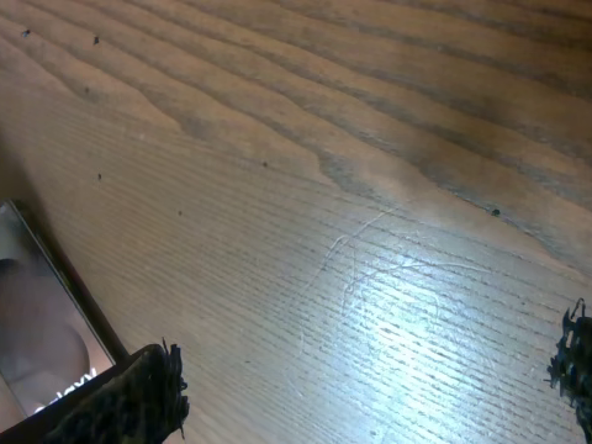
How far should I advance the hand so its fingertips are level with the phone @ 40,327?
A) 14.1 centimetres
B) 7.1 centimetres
A
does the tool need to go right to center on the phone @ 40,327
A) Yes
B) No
B
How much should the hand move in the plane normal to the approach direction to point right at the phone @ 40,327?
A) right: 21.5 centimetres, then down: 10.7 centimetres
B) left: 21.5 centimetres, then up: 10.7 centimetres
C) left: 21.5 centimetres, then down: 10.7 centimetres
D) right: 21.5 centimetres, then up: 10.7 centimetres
C
